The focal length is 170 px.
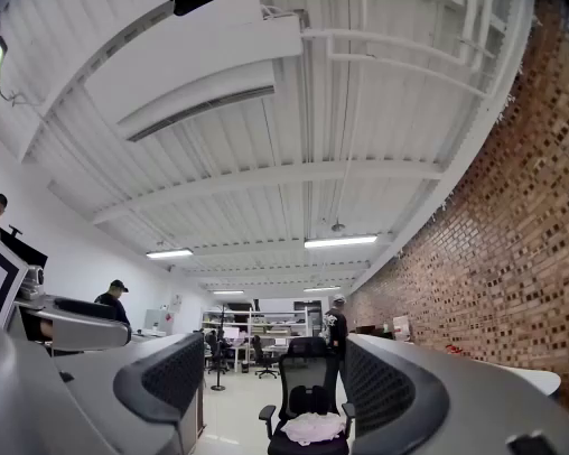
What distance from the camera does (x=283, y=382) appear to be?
1.07 m

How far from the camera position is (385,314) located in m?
3.17

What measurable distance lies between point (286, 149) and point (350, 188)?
40.70 inches

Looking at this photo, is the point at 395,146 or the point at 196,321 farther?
the point at 196,321

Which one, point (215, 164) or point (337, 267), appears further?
point (337, 267)

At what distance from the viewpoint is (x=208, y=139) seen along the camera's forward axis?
1611 mm

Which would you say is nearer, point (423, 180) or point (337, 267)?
point (423, 180)

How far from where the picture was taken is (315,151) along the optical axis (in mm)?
1811

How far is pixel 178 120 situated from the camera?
46.02 inches

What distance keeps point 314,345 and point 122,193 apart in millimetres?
3304

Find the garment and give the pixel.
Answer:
[314, 428]

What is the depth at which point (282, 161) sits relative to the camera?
191.5cm

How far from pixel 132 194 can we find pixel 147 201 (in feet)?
1.17

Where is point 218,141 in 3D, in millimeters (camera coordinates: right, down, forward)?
(-676, -919, 1650)

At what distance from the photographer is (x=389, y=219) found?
9.164 feet

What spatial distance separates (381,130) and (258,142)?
129.0cm

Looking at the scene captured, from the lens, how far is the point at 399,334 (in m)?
2.17

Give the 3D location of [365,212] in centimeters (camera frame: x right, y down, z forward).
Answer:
(132.5, -26.6, 265.8)
